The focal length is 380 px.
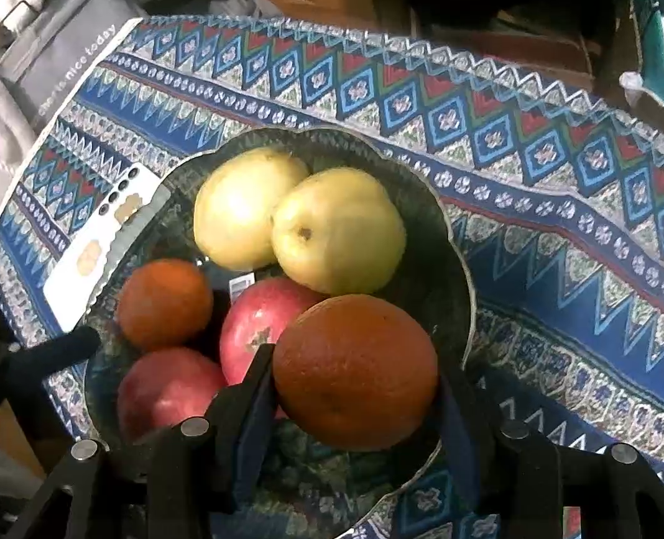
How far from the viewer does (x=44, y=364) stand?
143 mm

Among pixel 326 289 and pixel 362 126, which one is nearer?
pixel 326 289

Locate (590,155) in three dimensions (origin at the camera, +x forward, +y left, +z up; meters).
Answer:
(0.179, -0.150, 0.066)

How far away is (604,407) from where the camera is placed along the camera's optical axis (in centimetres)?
15.6

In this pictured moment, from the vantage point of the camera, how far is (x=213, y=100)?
315 millimetres

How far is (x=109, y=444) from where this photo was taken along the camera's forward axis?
0.610 ft

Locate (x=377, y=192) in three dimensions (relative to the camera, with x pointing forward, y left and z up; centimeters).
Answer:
(16.8, -2.0, 3.4)

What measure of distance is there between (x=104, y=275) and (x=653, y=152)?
419mm

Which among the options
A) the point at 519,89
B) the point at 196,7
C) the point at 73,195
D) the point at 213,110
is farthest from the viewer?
the point at 196,7

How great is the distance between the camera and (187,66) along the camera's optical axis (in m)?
0.333

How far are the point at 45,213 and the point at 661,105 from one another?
66.2 centimetres

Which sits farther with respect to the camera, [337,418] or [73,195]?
[73,195]

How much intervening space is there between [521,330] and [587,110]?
0.517ft

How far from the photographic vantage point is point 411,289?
0.181 meters

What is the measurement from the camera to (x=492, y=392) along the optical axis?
165mm

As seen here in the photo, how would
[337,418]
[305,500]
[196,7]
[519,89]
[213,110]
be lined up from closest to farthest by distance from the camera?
[337,418], [305,500], [519,89], [213,110], [196,7]

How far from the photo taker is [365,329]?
9.5 cm

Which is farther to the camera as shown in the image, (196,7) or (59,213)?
(196,7)

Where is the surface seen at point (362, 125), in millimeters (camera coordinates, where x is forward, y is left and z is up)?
(262, -21, 103)

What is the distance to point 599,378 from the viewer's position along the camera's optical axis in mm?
159

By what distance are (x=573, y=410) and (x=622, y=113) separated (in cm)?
18.7

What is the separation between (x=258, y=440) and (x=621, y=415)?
0.626ft

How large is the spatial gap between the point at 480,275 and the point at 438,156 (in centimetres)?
8.8
